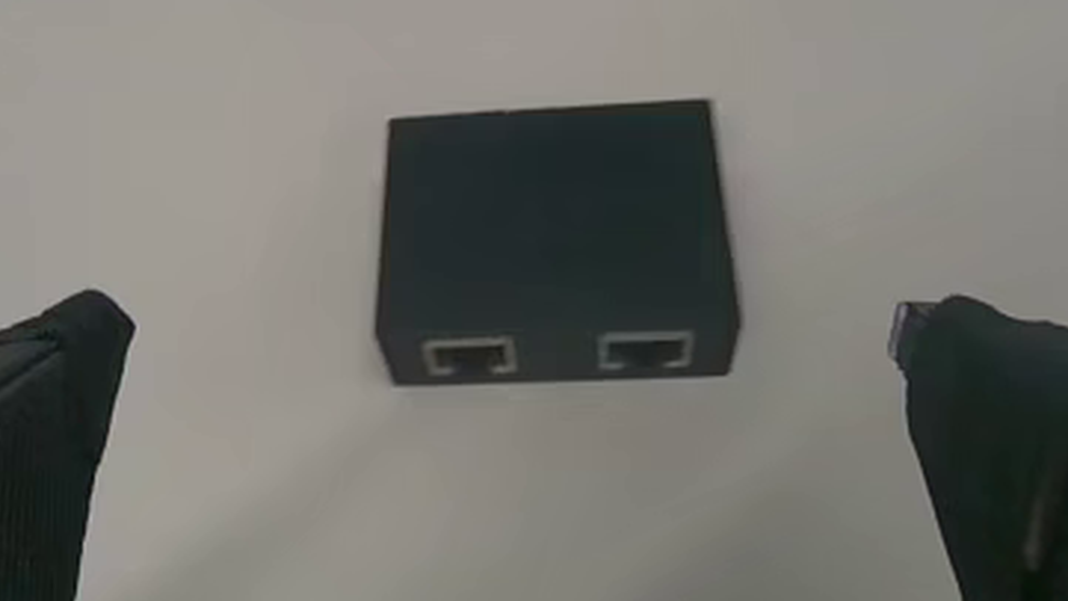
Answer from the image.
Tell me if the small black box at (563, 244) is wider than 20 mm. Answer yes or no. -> yes
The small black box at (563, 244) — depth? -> 17.4 cm
